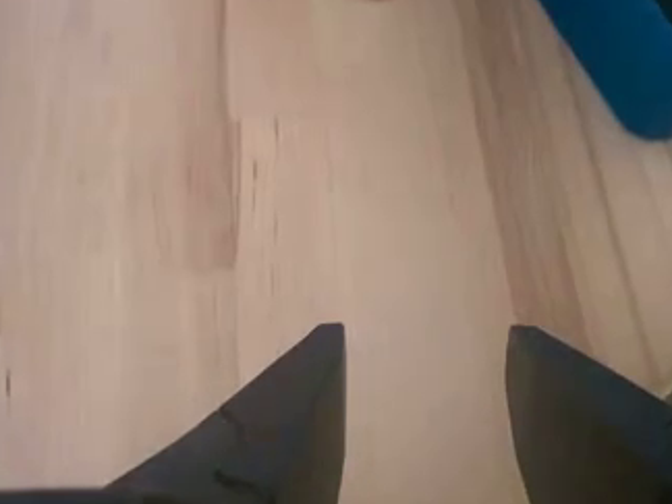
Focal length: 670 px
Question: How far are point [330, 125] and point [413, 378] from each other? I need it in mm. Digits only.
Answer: 120

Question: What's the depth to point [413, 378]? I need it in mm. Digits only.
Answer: 260

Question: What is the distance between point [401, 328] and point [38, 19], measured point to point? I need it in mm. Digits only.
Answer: 230

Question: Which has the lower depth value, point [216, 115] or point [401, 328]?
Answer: point [401, 328]

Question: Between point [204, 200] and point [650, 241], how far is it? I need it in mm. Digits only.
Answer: 192

